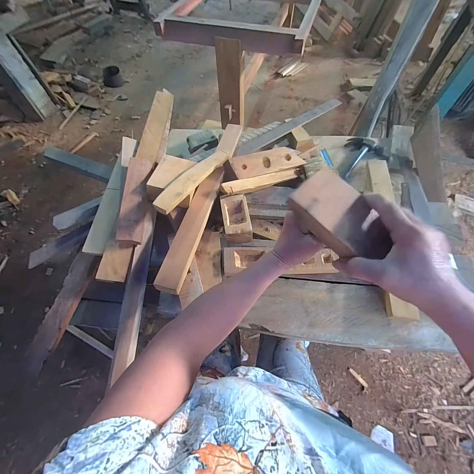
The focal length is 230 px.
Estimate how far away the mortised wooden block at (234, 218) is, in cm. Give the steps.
Endpoints: (233, 195), (240, 243)
True span ≈ 12.1 cm
Span in pixels = √((240 - 233)² + (243 - 195)²) = 49 px
Distance = focal length × true span / span in pixels = 230 × 12.1 / 49 = 56.8 cm
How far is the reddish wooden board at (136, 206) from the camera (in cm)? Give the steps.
Endpoints: (143, 159), (127, 243)
True span ≈ 20.1 cm
Span in pixels = √((143 - 127)² + (243 - 159)²) = 86 px
Distance = focal length × true span / span in pixels = 230 × 20.1 / 86 = 53.8 cm
